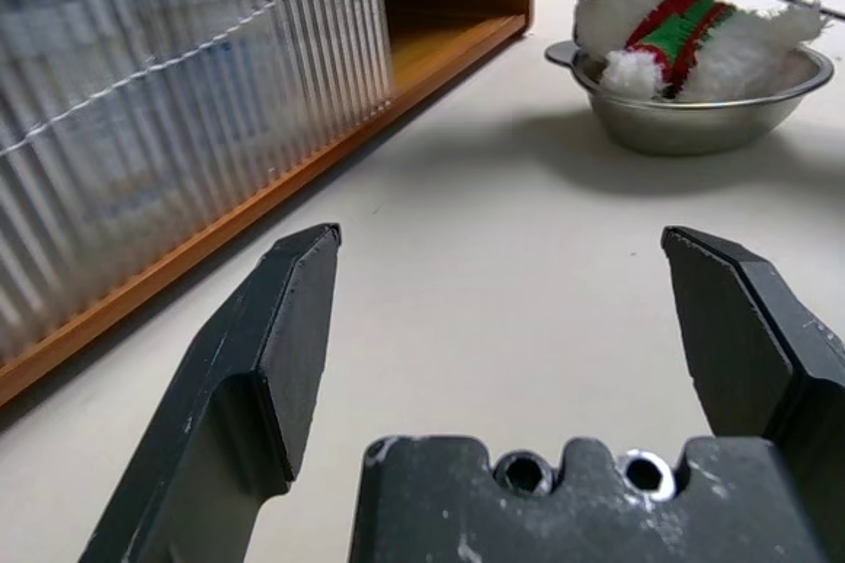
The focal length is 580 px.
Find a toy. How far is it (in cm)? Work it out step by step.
Position in the image: (671, 42)
Edge pixels: (576, 9), (792, 47)
Size in pixels = √((792 − 576)² + (47 − 9)²) = 219 px
Physical size ≈ 12.2 cm
Depth = focal length × physical size ÷ size in pixels = 580 × 12.2 ÷ 219 = 32.3 cm
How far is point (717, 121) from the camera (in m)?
0.295
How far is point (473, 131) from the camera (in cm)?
36.3
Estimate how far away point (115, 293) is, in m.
0.217
